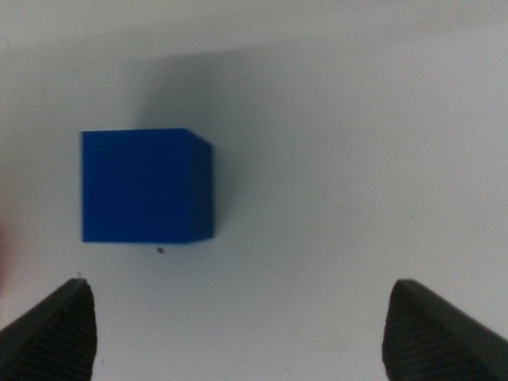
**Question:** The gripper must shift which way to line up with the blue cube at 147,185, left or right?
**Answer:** Left.

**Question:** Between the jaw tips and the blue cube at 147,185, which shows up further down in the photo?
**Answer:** The jaw tips.

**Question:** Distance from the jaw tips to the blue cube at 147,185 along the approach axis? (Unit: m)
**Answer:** 0.092 metres.

